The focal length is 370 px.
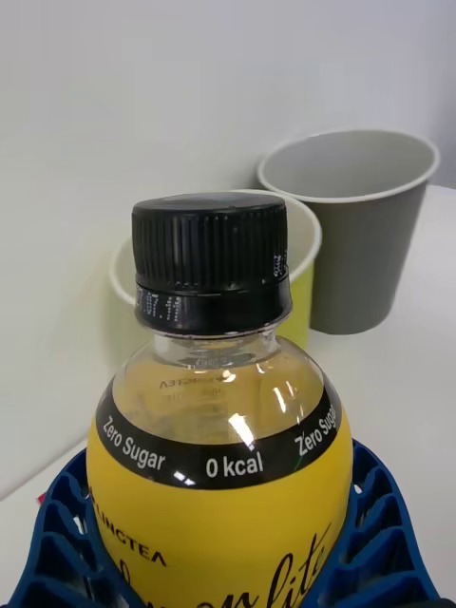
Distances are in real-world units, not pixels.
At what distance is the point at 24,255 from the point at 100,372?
18.3 centimetres

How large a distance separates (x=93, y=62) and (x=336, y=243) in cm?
29.8

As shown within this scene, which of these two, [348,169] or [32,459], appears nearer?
[32,459]

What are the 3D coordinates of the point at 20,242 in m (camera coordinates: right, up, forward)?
(-0.190, 0.058, 0.342)

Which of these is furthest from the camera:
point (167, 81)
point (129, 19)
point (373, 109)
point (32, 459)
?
point (373, 109)

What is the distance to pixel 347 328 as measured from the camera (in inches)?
21.34

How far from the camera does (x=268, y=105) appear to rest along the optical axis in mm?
464

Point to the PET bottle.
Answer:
(219, 446)

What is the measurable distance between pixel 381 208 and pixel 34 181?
338mm

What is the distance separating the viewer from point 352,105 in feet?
1.84

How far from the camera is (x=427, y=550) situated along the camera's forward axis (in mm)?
340

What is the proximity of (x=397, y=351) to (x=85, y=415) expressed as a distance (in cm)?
42.9

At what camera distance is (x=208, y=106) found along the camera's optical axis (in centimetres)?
41.1

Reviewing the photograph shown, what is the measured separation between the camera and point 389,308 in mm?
545

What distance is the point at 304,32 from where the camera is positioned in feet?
1.48

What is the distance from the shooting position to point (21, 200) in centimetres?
32.8

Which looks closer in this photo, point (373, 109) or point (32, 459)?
point (32, 459)

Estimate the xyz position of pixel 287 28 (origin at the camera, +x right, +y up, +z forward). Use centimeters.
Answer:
(7.1, 32.6, 43.3)
